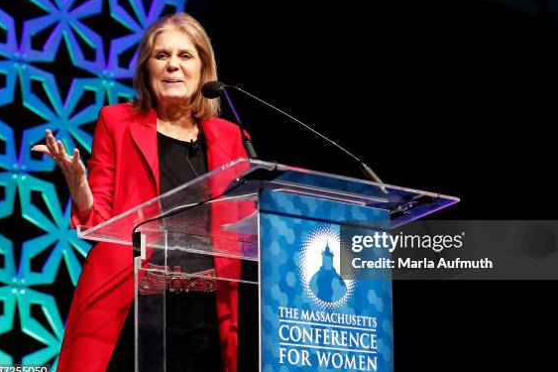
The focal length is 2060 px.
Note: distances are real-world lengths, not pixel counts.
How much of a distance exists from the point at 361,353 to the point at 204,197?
49cm

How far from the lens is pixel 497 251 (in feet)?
31.4

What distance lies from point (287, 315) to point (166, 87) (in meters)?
1.73

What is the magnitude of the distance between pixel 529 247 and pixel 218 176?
5.45 m

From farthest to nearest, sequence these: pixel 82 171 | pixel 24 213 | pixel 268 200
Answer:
pixel 24 213, pixel 82 171, pixel 268 200

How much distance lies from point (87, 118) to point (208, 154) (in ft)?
10.9

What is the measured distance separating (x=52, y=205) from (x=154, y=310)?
13.4 ft

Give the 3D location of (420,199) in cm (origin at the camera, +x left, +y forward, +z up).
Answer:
(-33, 477, -3)

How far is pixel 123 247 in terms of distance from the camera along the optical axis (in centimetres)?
528

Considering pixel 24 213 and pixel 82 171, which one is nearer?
pixel 82 171

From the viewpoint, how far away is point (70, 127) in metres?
8.76

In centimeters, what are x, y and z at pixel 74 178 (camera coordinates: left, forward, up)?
(51, 511, 2)

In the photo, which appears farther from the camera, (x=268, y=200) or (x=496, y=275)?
(x=496, y=275)

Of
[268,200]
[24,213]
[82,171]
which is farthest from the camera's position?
[24,213]

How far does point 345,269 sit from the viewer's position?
4.40 meters

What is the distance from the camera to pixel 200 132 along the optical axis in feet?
19.0

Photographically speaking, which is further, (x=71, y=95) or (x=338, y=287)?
(x=71, y=95)

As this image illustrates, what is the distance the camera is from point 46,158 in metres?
8.68

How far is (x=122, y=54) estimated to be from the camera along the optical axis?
9.17m

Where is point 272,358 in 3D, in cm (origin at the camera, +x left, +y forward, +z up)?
(1, 410, -34)

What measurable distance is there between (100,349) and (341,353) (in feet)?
3.01

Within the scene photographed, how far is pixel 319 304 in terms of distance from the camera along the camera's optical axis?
4291mm

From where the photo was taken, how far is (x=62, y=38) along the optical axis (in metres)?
8.92
